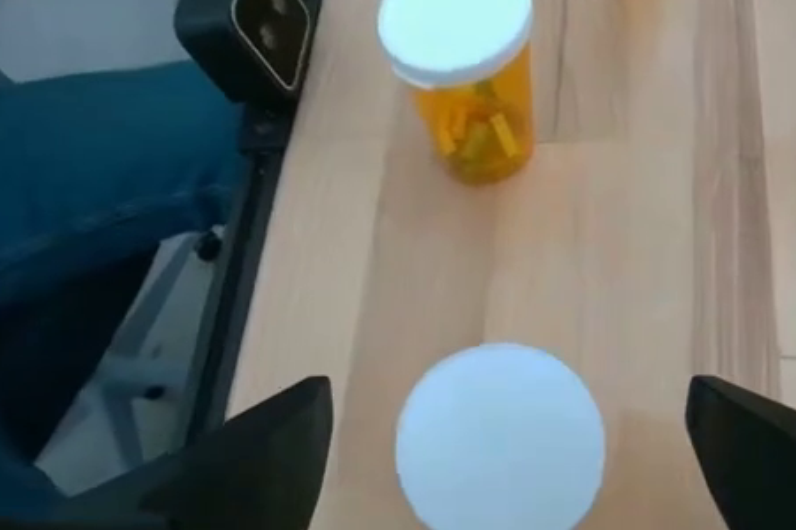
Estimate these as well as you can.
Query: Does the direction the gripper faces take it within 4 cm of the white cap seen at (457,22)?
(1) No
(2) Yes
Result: 1
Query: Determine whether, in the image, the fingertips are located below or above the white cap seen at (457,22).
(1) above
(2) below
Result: 2
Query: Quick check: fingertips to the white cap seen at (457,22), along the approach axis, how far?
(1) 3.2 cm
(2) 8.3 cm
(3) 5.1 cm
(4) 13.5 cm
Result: 2
